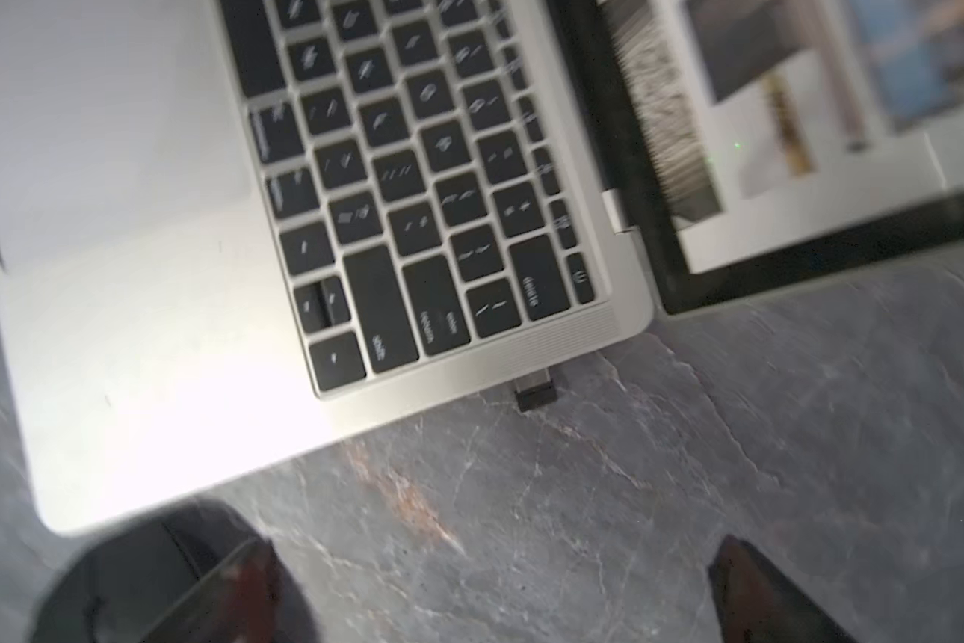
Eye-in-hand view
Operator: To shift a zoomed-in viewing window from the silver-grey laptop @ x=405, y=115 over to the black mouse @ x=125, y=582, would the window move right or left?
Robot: left
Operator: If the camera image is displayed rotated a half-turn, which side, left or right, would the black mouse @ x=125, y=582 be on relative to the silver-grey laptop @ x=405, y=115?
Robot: right
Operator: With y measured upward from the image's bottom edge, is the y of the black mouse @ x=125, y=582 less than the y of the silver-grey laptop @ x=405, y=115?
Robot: yes
